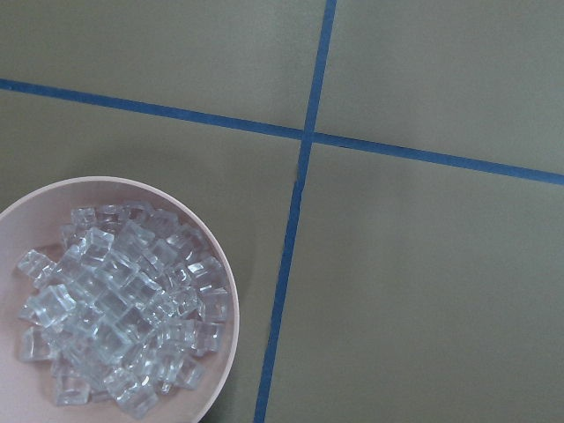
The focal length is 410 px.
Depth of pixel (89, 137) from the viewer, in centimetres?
39.0 cm

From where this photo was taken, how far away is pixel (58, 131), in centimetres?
39.0 cm

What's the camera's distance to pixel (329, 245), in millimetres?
389 mm

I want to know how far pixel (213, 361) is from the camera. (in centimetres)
33.1 cm

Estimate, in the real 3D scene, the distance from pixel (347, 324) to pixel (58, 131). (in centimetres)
33.1 cm

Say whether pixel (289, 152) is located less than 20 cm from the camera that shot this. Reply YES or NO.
NO

